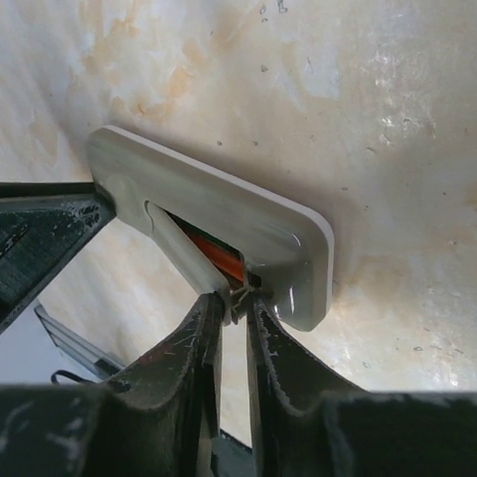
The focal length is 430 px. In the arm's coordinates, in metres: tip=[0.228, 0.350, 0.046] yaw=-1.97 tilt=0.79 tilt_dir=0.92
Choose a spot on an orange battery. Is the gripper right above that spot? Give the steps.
Orange battery: at (216, 260)
Going straight down, the gripper lands at: (233, 300)
Gap right in the image ≈ -0.017 m
Gap up in the image ≈ 0.002 m
Image right, in the arm's axes = (cos(yaw), sin(yaw)) = (cos(-1.97), sin(-1.97)) = (-0.389, -0.921)
Image up, in the arm's axes = (-sin(yaw), cos(yaw)) = (0.921, -0.389)
Move = gap right × image right + gap up × image up = -0.017 × (-0.389, -0.921) + 0.002 × (0.921, -0.389) = (0.008, 0.015) m
Target = tip + move = (0.228, 0.350) + (0.008, 0.015) = (0.236, 0.365) m
Length of the move = √(0.008² + 0.015²) = 0.017 m
Lined up (within 0.02 m)? 0.017 < 0.02, so yes
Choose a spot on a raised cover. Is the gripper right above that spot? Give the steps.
Raised cover: at (171, 234)
Going straight down, the gripper lands at: (233, 300)
Gap right in the image ≈ -0.040 m
Gap up in the image ≈ 0.005 m
Image right, in the arm's axes = (cos(yaw), sin(yaw)) = (cos(-1.97), sin(-1.97)) = (-0.389, -0.921)
Image up, in the arm's axes = (-sin(yaw), cos(yaw)) = (0.921, -0.389)
Move = gap right × image right + gap up × image up = -0.040 × (-0.389, -0.921) + 0.005 × (0.921, -0.389) = (0.020, 0.035) m
Target = tip + move = (0.228, 0.350) + (0.020, 0.035) = (0.248, 0.385) m
Length of the move = √(0.020² + 0.035²) = 0.040 m
Lined up (within 0.02 m)? 0.040 ≥ 0.02, so no
